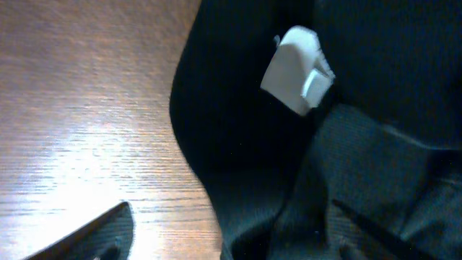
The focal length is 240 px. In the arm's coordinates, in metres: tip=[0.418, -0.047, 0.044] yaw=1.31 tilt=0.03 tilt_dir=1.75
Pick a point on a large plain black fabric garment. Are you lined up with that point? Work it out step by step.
Large plain black fabric garment: pixel (368, 154)
Where the gripper would land: (228, 148)
Gap right in the image ≈ 0.060 m
Gap up in the image ≈ 0.018 m, ignoring height (the point only appears below the landing spot because of the viewpoint)
Image right, in the arm's axes = (cos(yaw), sin(yaw)) = (cos(1.31), sin(1.31)) = (0.258, 0.966)
Image up, in the arm's axes = (-sin(yaw), cos(yaw)) = (-0.966, 0.258)
Move = gap right * image right + gap up * image up = 0.060 * (0.258, 0.966) + 0.018 * (-0.966, 0.258) = (-0.002, 0.063) m
Goal = tip + move = (0.418, -0.047) + (-0.002, 0.063) = (0.416, 0.016) m
Distance to move = sqrt((-0.002)^2 + 0.063^2) = 0.063 m
Lined up (within 0.02 m)? 0.063 >= 0.02, so no
